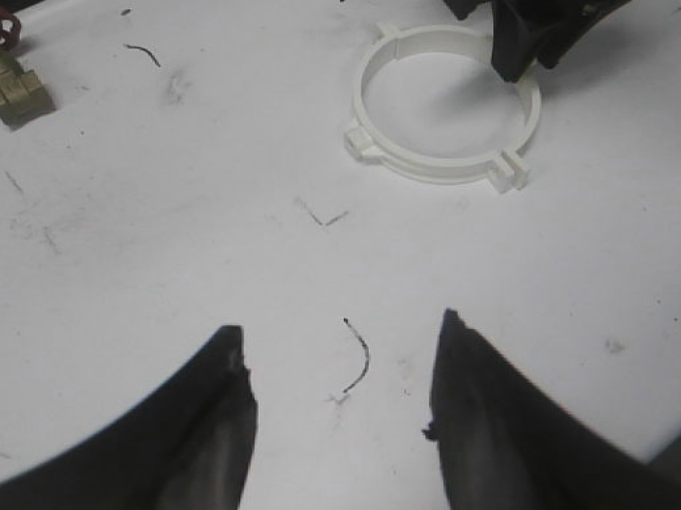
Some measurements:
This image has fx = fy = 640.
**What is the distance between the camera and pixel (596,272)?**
That's 378 mm.

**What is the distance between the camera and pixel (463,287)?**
That's 375 mm.

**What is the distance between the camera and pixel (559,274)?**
That's 378 mm.

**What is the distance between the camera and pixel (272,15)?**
That's 471 mm.

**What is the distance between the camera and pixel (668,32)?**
That's 462 mm.

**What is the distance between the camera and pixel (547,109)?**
That's 432 mm.

